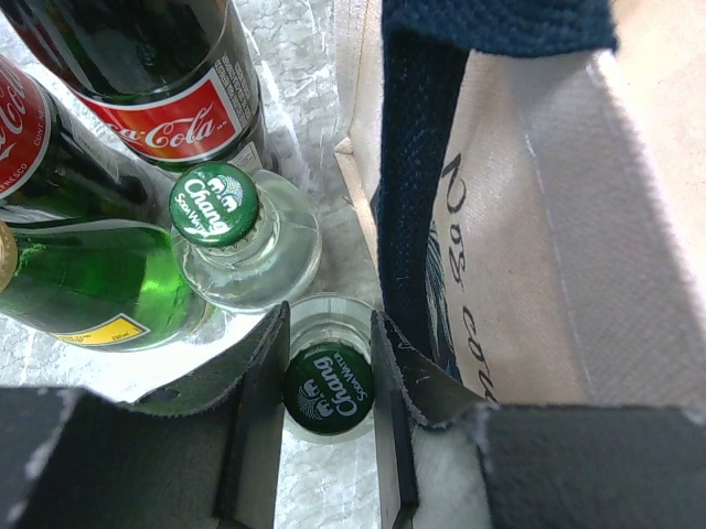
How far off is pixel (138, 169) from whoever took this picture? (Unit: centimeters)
27.3 cm.
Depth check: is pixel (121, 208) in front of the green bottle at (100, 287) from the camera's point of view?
No.
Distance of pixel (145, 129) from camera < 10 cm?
No.
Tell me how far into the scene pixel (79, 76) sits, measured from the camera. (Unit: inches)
4.8 in.
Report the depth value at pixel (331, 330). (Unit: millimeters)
141 mm.
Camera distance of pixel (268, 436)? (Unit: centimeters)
10.3 cm.
